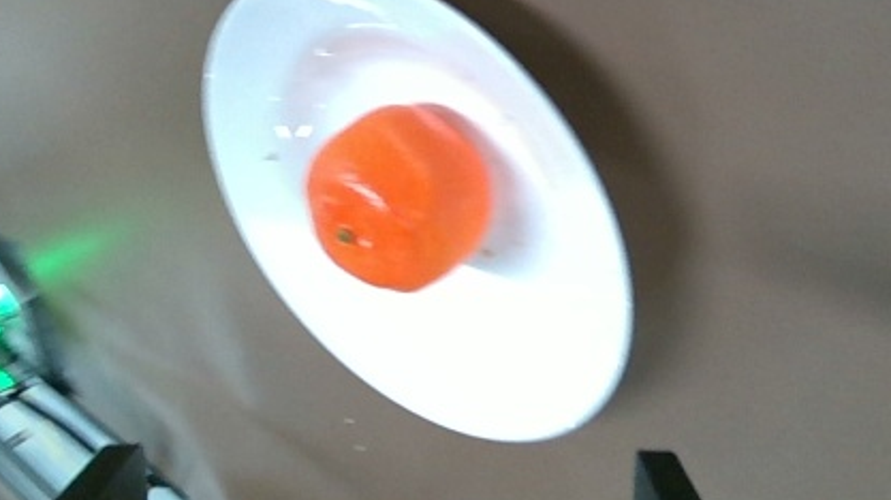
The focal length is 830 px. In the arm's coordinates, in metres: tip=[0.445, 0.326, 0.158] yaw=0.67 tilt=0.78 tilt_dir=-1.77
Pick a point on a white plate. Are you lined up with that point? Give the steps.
White plate: pixel (505, 351)
Going straight down, the gripper lands at: (708, 132)
Gap right in the image ≈ -0.064 m
Gap up in the image ≈ -0.126 m
Image right, in the arm's axes = (cos(yaw), sin(yaw)) = (cos(0.67), sin(0.67)) = (0.784, 0.621)
Image up, in the arm's axes = (-sin(yaw), cos(yaw)) = (-0.621, 0.784)
Move = gap right × image right + gap up × image up = -0.064 × (0.784, 0.621) + (-0.126) × (-0.621, 0.784) = (0.028, -0.139) m
Goal = tip + move = (0.445, 0.326) + (0.028, -0.139) = (0.473, 0.187) m
Distance to move = √(0.028² + (-0.139)²) = 0.142 m
Lined up (within 0.02 m)? 0.142 ≥ 0.02, so no
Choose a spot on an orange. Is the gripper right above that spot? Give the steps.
Orange: pixel (396, 186)
Going straight down, the gripper lands at: (708, 132)
Gap right in the image ≈ -0.093 m
Gap up in the image ≈ -0.032 m
Image right, in the arm's axes = (cos(yaw), sin(yaw)) = (cos(0.67), sin(0.67)) = (0.784, 0.621)
Image up, in the arm's axes = (-sin(yaw), cos(yaw)) = (-0.621, 0.784)
Move = gap right × image right + gap up × image up = -0.093 × (0.784, 0.621) + (-0.032) × (-0.621, 0.784) = (-0.053, -0.083) m
Goal = tip + move = (0.445, 0.326) + (-0.053, -0.083) = (0.392, 0.243) m
Distance to move = √((-0.053)² + (-0.083)²) = 0.098 m
Lined up (within 0.02 m)? 0.098 ≥ 0.02, so no
